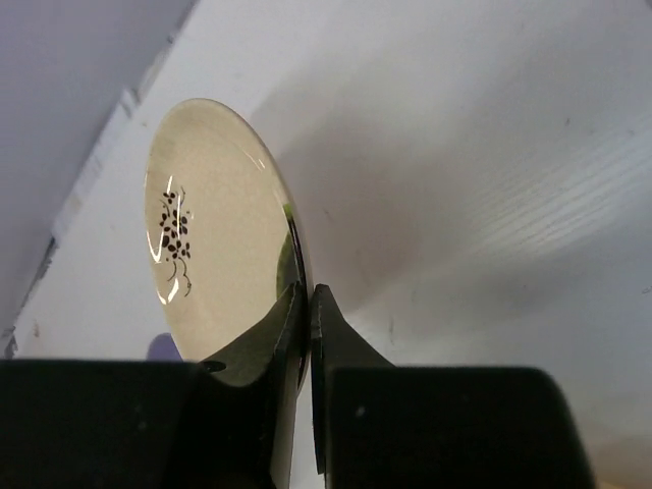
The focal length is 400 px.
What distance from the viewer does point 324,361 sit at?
79 millimetres

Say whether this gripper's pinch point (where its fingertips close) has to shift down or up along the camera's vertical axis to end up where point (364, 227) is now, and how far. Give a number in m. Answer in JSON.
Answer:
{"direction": "up", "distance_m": 0.030}

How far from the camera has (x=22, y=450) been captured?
0.099 ft

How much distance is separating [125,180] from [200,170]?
0.879ft

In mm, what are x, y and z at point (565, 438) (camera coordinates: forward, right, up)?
(32, 19, -15)

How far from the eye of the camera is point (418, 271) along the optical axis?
0.694 feet

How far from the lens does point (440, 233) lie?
0.201 metres

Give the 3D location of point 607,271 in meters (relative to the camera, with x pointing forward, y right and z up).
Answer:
(0.158, 0.113, -0.008)

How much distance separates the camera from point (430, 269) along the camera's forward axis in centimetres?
20.7

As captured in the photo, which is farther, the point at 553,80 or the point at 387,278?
the point at 387,278

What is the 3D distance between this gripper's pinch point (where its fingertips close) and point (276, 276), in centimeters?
3.3

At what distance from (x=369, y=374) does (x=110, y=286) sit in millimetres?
500

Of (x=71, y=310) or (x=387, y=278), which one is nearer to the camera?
(x=387, y=278)

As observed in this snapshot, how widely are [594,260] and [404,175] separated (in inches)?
3.74

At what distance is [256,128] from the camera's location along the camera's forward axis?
0.925 feet

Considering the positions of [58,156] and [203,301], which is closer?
[203,301]

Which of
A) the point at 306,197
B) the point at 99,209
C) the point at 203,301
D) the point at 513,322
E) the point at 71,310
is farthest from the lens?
the point at 71,310

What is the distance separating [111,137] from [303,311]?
0.417 meters

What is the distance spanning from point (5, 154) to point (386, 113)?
45.0cm

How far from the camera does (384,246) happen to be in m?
0.223

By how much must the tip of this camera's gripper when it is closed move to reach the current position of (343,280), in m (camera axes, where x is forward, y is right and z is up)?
(0.094, 0.017, -0.002)

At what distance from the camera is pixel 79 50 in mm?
361

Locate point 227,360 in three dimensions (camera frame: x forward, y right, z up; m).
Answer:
(0.079, -0.020, -0.022)

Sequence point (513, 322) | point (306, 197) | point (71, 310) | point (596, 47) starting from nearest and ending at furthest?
point (596, 47) → point (513, 322) → point (306, 197) → point (71, 310)

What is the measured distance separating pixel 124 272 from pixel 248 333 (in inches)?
15.55

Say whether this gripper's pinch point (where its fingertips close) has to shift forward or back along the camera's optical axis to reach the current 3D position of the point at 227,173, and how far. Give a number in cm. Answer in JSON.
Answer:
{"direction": "forward", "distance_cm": 3.6}

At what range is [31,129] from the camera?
1.384 feet
